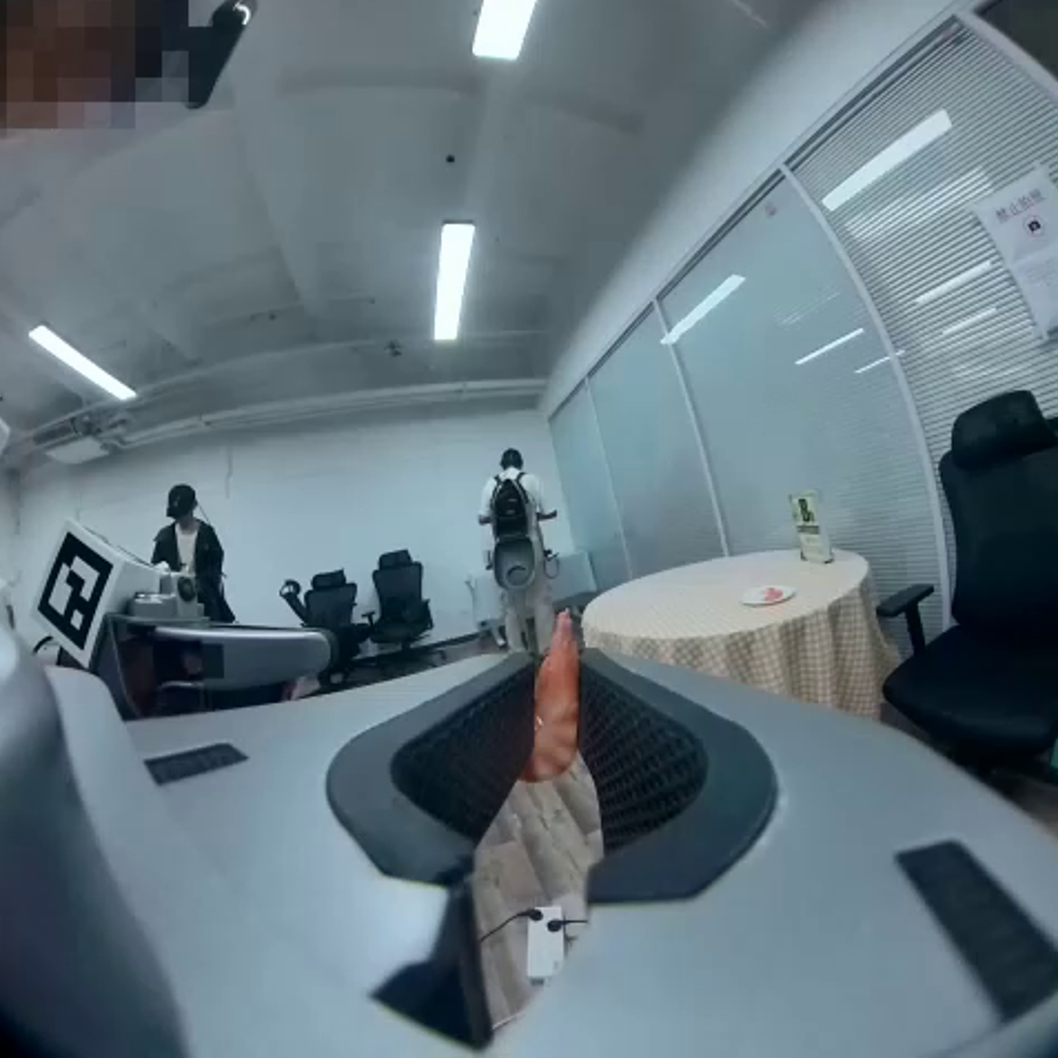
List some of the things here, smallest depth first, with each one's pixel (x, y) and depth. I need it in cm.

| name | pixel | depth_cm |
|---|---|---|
| white paper sign | [815, 544] | 98.5 |
| black office chair | [329, 604] | 251.6 |
| black office chair | [404, 617] | 275.0 |

